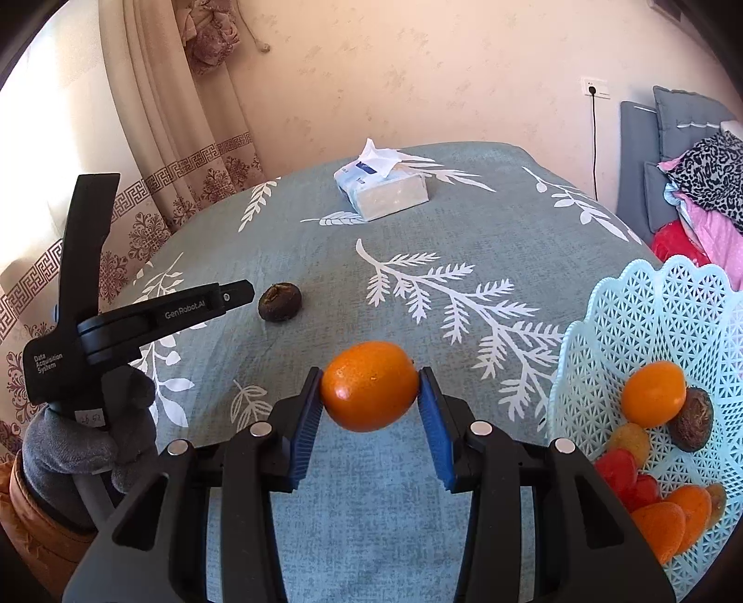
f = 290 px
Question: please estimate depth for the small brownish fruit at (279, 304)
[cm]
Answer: 24.4 cm

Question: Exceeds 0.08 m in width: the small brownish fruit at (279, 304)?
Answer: No

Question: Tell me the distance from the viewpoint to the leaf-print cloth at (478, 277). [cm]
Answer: 23.1 cm

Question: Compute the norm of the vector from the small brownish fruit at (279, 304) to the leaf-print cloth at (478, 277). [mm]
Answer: 174 mm

